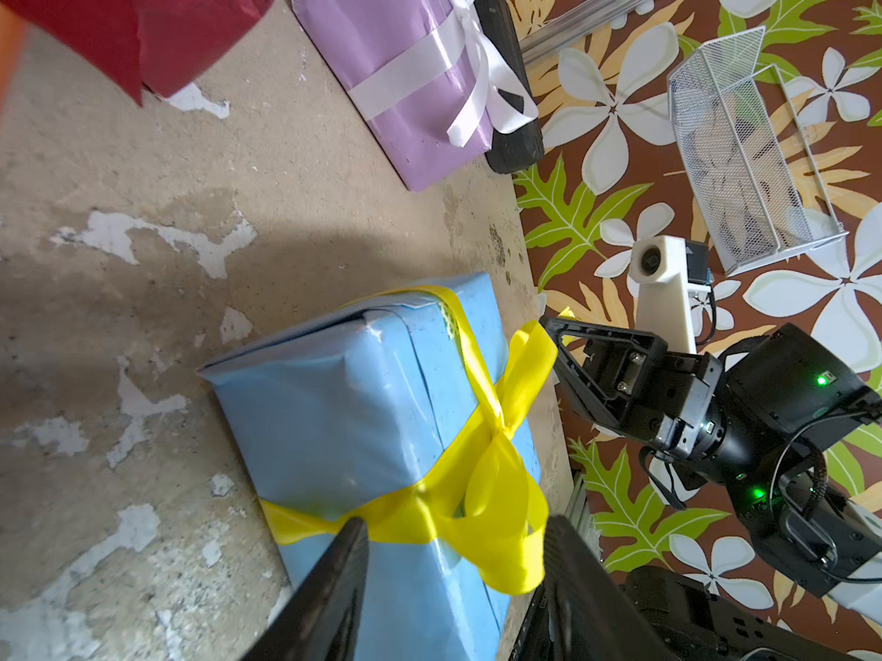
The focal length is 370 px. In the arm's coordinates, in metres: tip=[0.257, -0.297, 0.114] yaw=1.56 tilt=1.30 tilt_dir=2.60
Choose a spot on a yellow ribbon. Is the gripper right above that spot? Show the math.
Yellow ribbon: at (481, 478)
Spot straight below the gripper: (220, 542)
Error right in the image: about 0.041 m
Error up in the image: about 0.019 m
Image right, in the arm's axes = (cos(yaw), sin(yaw)) = (cos(1.56), sin(1.56)) = (0.011, 1.000)
Image up, in the arm's axes = (-sin(yaw), cos(yaw)) = (-1.000, 0.011)
Move = error right * image right + error up * image up = 0.041 * (0.011, 1.000) + 0.019 * (-1.000, 0.011) = (-0.019, 0.041) m
Goal = tip + move = (0.257, -0.297) + (-0.019, 0.041) = (0.238, -0.256) m
Distance to move = sqrt((-0.019)^2 + 0.041^2) = 0.045 m
Lined up (within 0.02 m)? 0.045 >= 0.02, so no
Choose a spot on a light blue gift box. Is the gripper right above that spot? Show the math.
Light blue gift box: at (349, 400)
Spot straight below the gripper: (220, 542)
Error right in the image: about -0.012 m, ignoring height (the point only appears right of the landing spot because of the viewpoint)
Error up in the image: about 0.036 m
Image right, in the arm's axes = (cos(yaw), sin(yaw)) = (cos(1.56), sin(1.56)) = (0.011, 1.000)
Image up, in the arm's axes = (-sin(yaw), cos(yaw)) = (-1.000, 0.011)
Move = error right * image right + error up * image up = -0.012 * (0.011, 1.000) + 0.036 * (-1.000, 0.011) = (-0.036, -0.012) m
Goal = tip + move = (0.257, -0.297) + (-0.036, -0.012) = (0.221, -0.309) m
Distance to move = sqrt((-0.036)^2 + (-0.012)^2) = 0.038 m
Lined up (within 0.02 m)? 0.038 >= 0.02, so no
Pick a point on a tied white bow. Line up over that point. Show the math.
Tied white bow: at (429, 58)
Spot straight below the gripper: (220, 542)
Error right in the image: about 0.008 m
Error up in the image: about 0.256 m
Image right, in the arm's axes = (cos(yaw), sin(yaw)) = (cos(1.56), sin(1.56)) = (0.011, 1.000)
Image up, in the arm's axes = (-sin(yaw), cos(yaw)) = (-1.000, 0.011)
Move = error right * image right + error up * image up = 0.008 * (0.011, 1.000) + 0.256 * (-1.000, 0.011) = (-0.256, 0.011) m
Goal = tip + move = (0.257, -0.297) + (-0.256, 0.011) = (0.001, -0.286) m
Distance to move = sqrt((-0.256)^2 + 0.011^2) = 0.256 m
Already lined up (within 0.02 m)? 0.256 >= 0.02, so no
